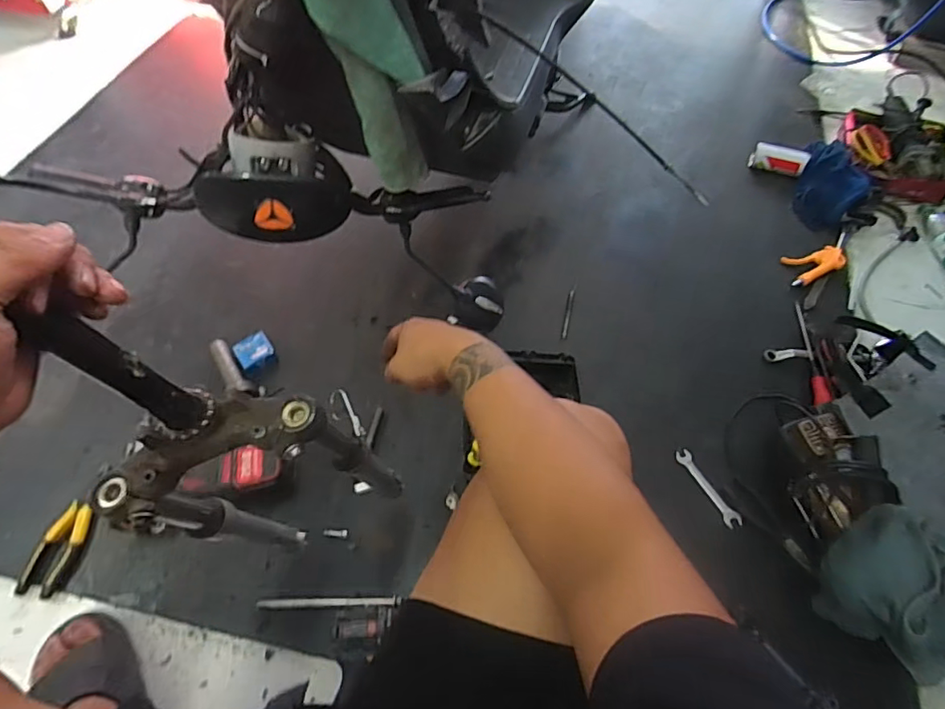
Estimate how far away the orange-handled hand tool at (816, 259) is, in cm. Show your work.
Edges: (781, 264), (842, 248)
Actual span across the view ≈ 14.0 cm
Span in the image = √((842 - 781)² + (264 - 248)²) = 63 px
Focal length ≈ 550 px
Distance from the camera = focal length · actual span / span in the image = 550 · 14.0 / 63 = 122.2 cm
